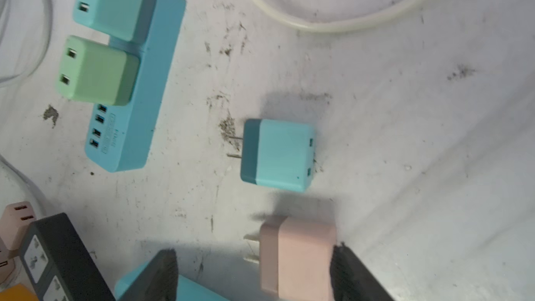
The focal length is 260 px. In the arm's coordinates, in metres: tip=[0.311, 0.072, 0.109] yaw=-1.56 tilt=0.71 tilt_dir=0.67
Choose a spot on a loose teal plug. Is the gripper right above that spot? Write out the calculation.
Loose teal plug: at (278, 156)
Spot straight below the gripper: (314, 199)
Offset right in the image: about -0.016 m
Offset up in the image: about 0.030 m
Image right, in the arm's axes = (cos(yaw), sin(yaw)) = (cos(-1.56), sin(-1.56)) = (0.011, -1.000)
Image up, in the arm's axes = (-sin(yaw), cos(yaw)) = (1.000, 0.011)
Move = offset right * image right + offset up * image up = -0.016 * (0.011, -1.000) + 0.030 * (1.000, 0.011) = (0.030, 0.016) m
New position = tip + move = (0.311, 0.072) + (0.030, 0.016) = (0.341, 0.088) m
Distance to move = sqrt(0.030^2 + 0.016^2) = 0.034 m
Lined up (within 0.02 m)? 0.034 >= 0.02, so no
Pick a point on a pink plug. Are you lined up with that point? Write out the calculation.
Pink plug: at (298, 262)
Spot straight below the gripper: (314, 199)
Offset right in the image: about -0.004 m
Offset up in the image: about -0.029 m
Image right, in the arm's axes = (cos(yaw), sin(yaw)) = (cos(-1.56), sin(-1.56)) = (0.011, -1.000)
Image up, in the arm's axes = (-sin(yaw), cos(yaw)) = (1.000, 0.011)
Move = offset right * image right + offset up * image up = -0.004 * (0.011, -1.000) + (-0.029) * (1.000, 0.011) = (-0.029, 0.004) m
New position = tip + move = (0.311, 0.072) + (-0.029, 0.004) = (0.282, 0.076) m
Distance to move = sqrt((-0.029)^2 + 0.004^2) = 0.029 m
Lined up (within 0.02 m)? 0.029 >= 0.02, so no
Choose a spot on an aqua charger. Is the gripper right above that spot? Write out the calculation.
Aqua charger: at (110, 2)
Spot straight below the gripper: (314, 199)
Offset right in the image: about -0.119 m
Offset up in the image: about 0.128 m
Image right, in the arm's axes = (cos(yaw), sin(yaw)) = (cos(-1.56), sin(-1.56)) = (0.011, -1.000)
Image up, in the arm's axes = (-sin(yaw), cos(yaw)) = (1.000, 0.011)
Move = offset right * image right + offset up * image up = -0.119 * (0.011, -1.000) + 0.128 * (1.000, 0.011) = (0.127, 0.120) m
New position = tip + move = (0.311, 0.072) + (0.127, 0.120) = (0.438, 0.192) m
Distance to move = sqrt(0.127^2 + 0.120^2) = 0.175 m
Lined up (within 0.02 m)? 0.175 >= 0.02, so no
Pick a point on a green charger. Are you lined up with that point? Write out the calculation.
Green charger: at (98, 72)
Spot straight below the gripper: (314, 199)
Offset right in the image: about -0.135 m
Offset up in the image: about 0.085 m
Image right, in the arm's axes = (cos(yaw), sin(yaw)) = (cos(-1.56), sin(-1.56)) = (0.011, -1.000)
Image up, in the arm's axes = (-sin(yaw), cos(yaw)) = (1.000, 0.011)
Move = offset right * image right + offset up * image up = -0.135 * (0.011, -1.000) + 0.085 * (1.000, 0.011) = (0.084, 0.136) m
New position = tip + move = (0.311, 0.072) + (0.084, 0.136) = (0.395, 0.208) m
Distance to move = sqrt(0.084^2 + 0.136^2) = 0.160 m
Lined up (within 0.02 m)? 0.160 >= 0.02, so no
